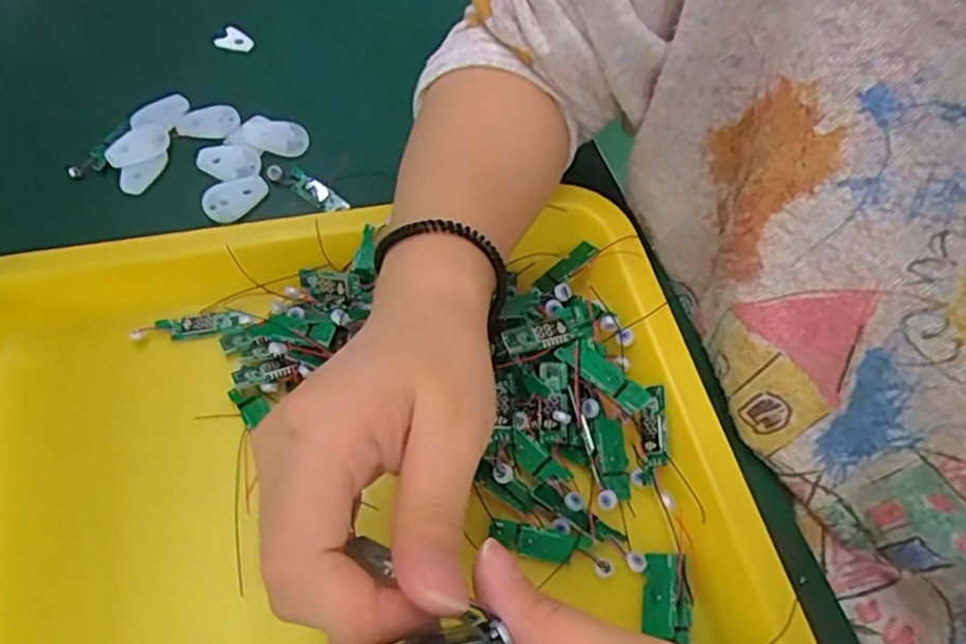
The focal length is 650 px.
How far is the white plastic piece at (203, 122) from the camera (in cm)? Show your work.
Endpoints: (175, 122), (241, 121)
Physical span ≈ 3.8 cm
Apparent span = √((241 - 175)² + (122 - 121)²) = 66 px
Distance from the camera = focal length × physical span / apparent span = 650 × 3.8 / 66 = 37.4 cm
